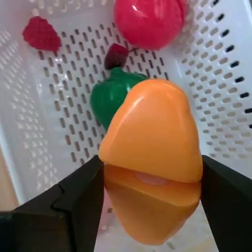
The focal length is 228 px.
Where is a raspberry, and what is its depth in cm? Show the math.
Location: (42, 34)
Opposite edges: (35, 48), (49, 24)
Span in pixels = √((49 - 35)² + (48 - 24)²) = 28 px
Actual span ≈ 2.1 cm
Depth = focal length · actual span / span in pixels = 228 · 2.1 / 28 = 17.1 cm
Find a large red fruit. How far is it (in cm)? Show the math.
Location: (149, 19)
Opposite edges: (116, 25), (183, 25)
Span in pixels = 183 - 116 = 67 px
Actual span ≈ 5.2 cm
Depth = focal length · actual span / span in pixels = 228 · 5.2 / 67 = 17.7 cm
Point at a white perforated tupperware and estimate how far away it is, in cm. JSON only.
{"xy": [3, 120], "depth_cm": 10.2}
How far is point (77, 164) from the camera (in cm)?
19.1
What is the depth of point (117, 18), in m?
0.17
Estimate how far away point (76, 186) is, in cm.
7.1
